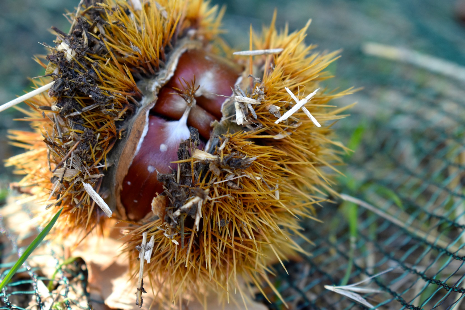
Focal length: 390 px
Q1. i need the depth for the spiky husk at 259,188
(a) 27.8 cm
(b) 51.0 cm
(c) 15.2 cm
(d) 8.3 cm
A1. d

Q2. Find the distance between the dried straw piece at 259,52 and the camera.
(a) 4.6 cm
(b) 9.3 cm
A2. b

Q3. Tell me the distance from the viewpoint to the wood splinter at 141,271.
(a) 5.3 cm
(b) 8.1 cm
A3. b

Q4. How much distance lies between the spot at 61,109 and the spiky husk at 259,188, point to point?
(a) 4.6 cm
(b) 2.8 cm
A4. a

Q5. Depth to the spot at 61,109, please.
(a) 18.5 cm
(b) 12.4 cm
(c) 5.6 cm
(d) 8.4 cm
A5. d

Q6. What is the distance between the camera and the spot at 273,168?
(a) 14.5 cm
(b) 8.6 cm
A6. b

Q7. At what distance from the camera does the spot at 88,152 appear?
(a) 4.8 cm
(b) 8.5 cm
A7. b

